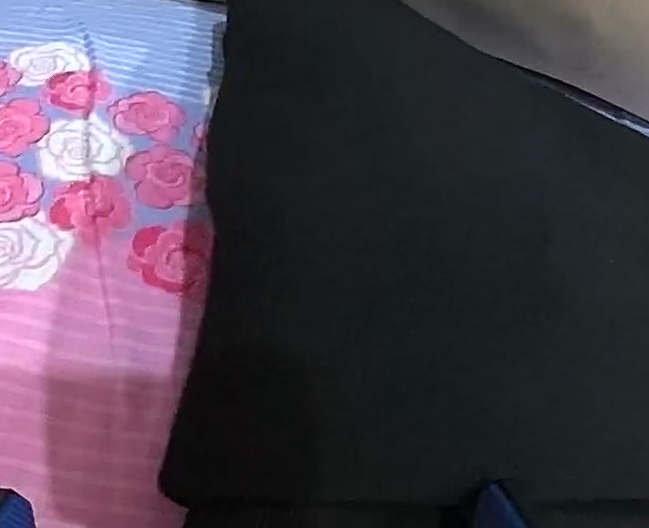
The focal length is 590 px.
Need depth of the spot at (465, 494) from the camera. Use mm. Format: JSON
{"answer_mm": 112}

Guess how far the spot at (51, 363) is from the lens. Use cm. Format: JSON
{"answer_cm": 13.8}

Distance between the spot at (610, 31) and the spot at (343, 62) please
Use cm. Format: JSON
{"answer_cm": 16.6}

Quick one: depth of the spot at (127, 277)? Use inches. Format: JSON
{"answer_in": 6.5}

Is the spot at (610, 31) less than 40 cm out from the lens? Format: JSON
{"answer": true}

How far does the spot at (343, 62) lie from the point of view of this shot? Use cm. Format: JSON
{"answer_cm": 17.9}

